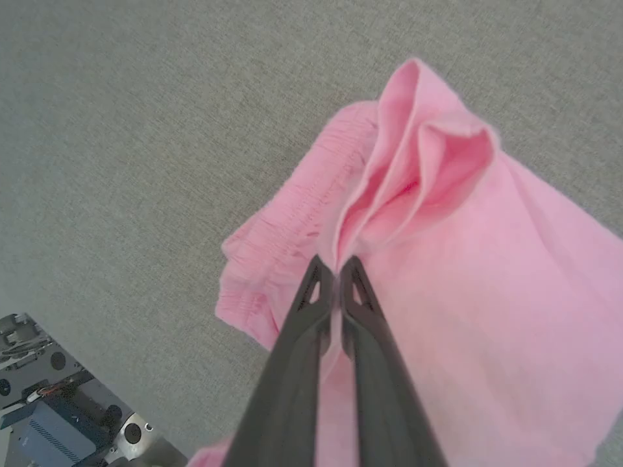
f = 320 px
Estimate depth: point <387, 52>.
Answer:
The depth is 17.2 cm.
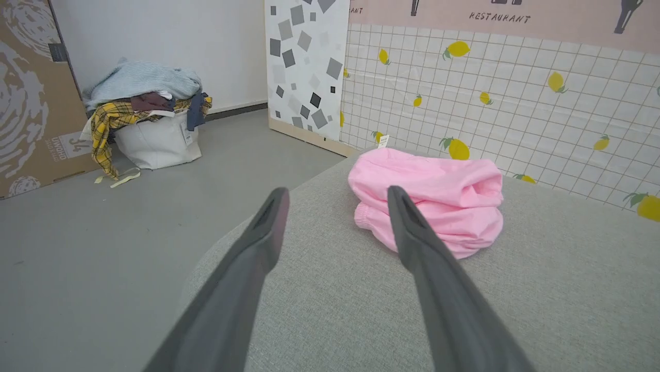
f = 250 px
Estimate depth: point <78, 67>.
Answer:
The depth is 114.9 cm.
